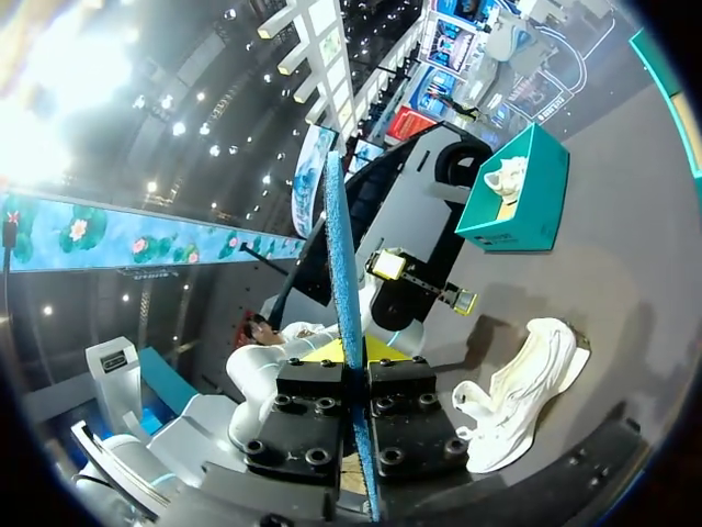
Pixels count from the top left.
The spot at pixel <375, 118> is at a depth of 6.78 m.
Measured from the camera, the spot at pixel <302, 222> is 6.95 m away.
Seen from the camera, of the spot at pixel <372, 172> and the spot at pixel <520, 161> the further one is the spot at pixel <372, 172>.
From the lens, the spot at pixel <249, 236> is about 6.73 m away.
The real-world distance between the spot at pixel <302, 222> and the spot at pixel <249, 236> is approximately 1.74 m.
